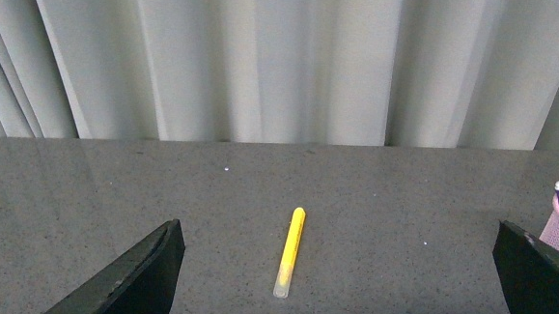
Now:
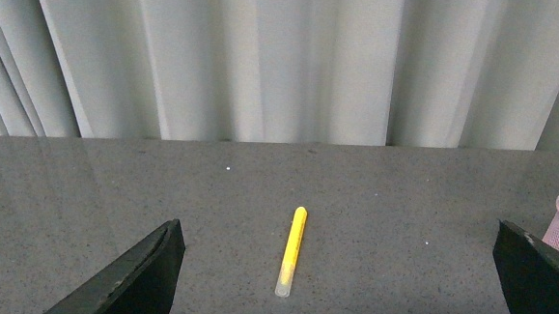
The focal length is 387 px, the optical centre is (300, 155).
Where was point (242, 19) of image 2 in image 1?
[240, 20]
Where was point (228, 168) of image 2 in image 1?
[226, 169]
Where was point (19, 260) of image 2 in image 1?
[17, 262]
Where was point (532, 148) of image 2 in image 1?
[531, 147]
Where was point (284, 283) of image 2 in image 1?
[282, 284]
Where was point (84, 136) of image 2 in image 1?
[82, 137]
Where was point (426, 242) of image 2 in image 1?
[424, 243]
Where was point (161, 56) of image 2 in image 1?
[159, 57]
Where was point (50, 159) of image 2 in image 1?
[48, 161]
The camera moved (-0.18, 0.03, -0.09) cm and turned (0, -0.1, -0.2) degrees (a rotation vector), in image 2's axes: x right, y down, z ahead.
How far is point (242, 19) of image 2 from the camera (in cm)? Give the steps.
Same point in image 1: (240, 20)
Lens distortion: small
Without the rotation = (240, 20) rotated by (0, 0.1, 0.2) degrees = (241, 20)
Disparity in x = 241 - 242 = -1 px, too small to triangulate
Estimated depth ~ 55.6 cm
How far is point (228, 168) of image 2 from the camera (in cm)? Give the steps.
Same point in image 1: (226, 169)
Lens distortion: small
Without the rotation = (226, 169) rotated by (0, 0.1, 0.2) degrees = (227, 169)
Disparity in x = 227 - 228 = -1 px, too small to triangulate
Estimated depth ~ 60.0 cm
